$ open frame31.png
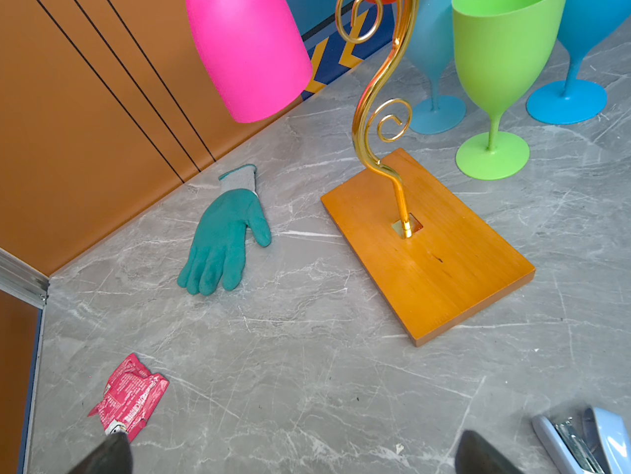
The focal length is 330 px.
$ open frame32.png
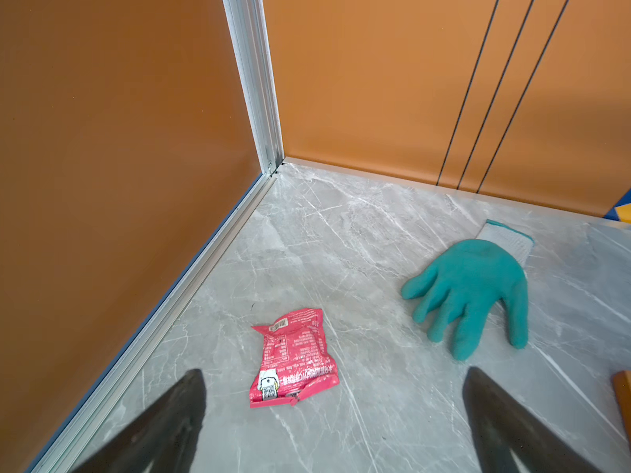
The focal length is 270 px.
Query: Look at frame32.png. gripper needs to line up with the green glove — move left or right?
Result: right
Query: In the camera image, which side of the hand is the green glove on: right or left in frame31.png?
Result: left
